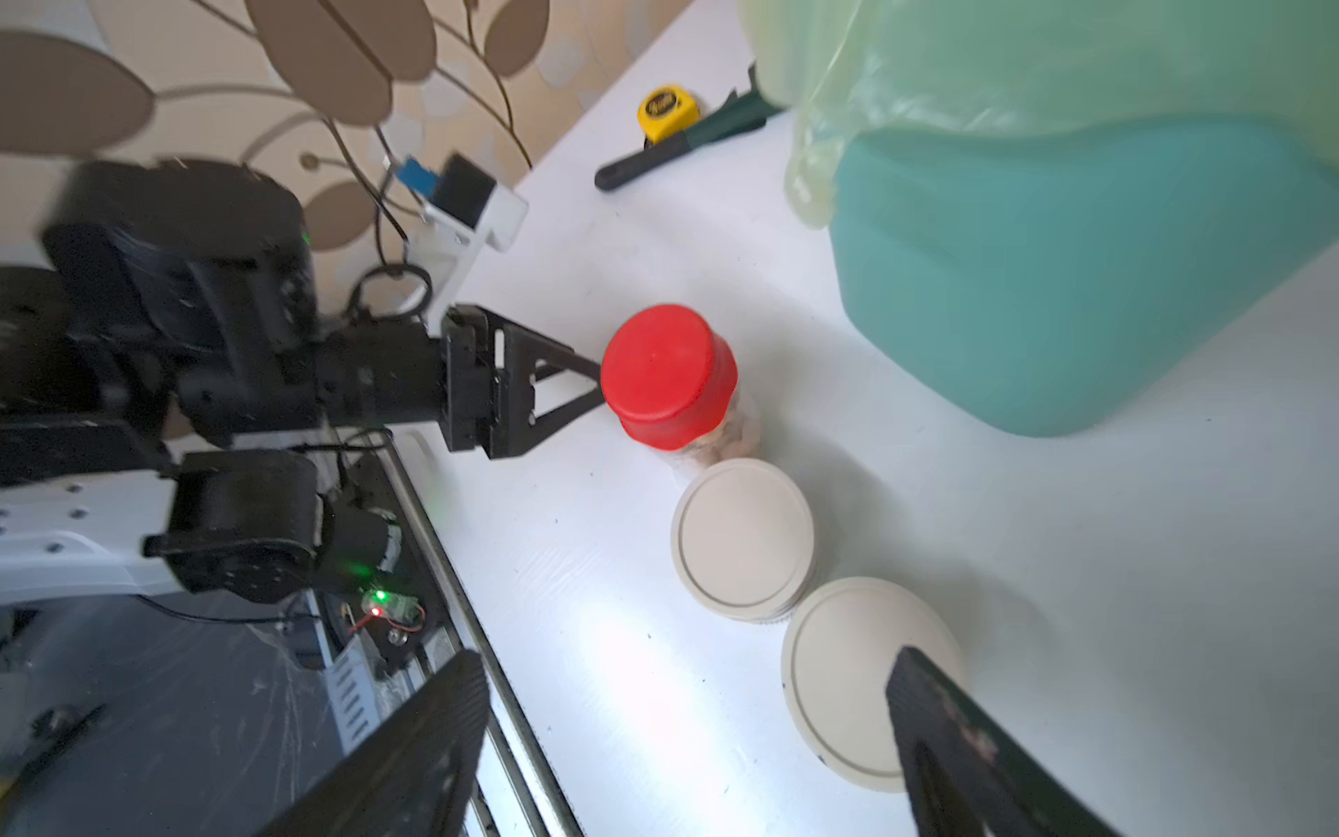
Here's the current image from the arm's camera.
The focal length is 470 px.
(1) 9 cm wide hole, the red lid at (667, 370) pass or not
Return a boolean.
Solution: True
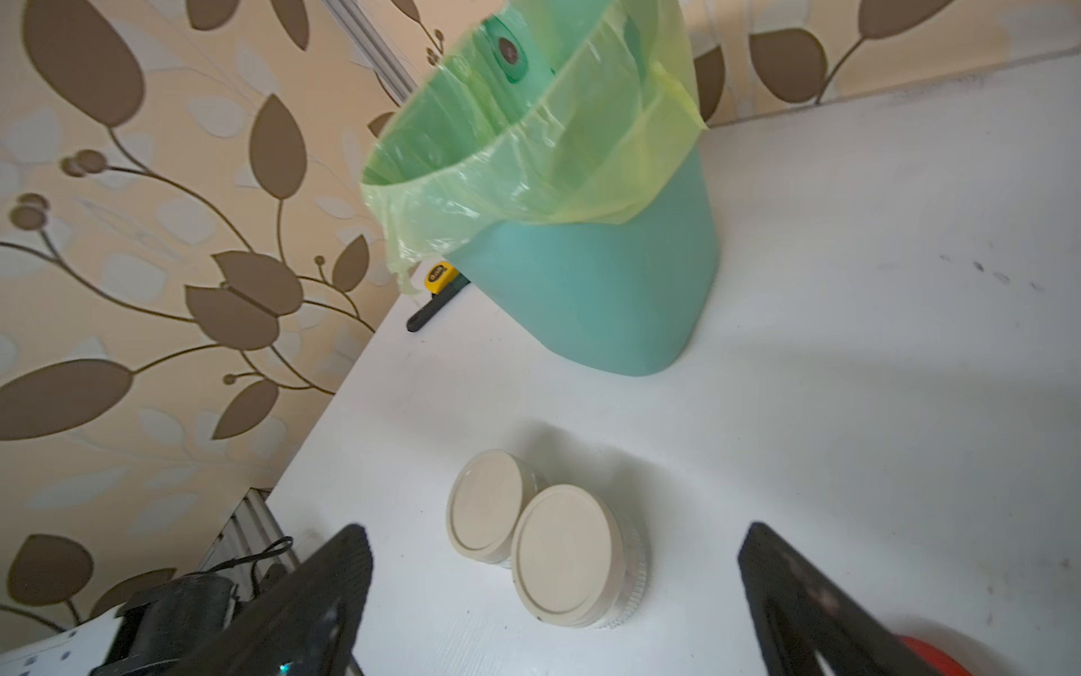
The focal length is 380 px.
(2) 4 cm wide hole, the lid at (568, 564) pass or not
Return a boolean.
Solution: False
